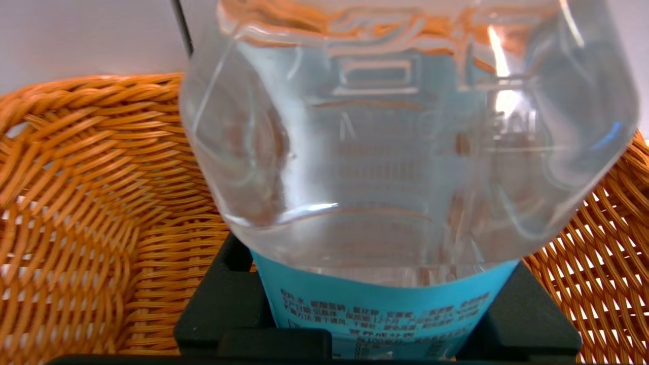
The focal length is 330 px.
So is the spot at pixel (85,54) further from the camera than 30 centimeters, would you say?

No.

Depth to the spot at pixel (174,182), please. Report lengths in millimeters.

186 millimeters or so.

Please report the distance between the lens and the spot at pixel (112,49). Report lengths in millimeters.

Depth: 140 millimeters.

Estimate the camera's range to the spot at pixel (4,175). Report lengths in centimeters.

About 12.6 centimeters.

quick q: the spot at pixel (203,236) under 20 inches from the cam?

Yes.

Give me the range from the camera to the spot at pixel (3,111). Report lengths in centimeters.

13.0 centimeters from the camera.

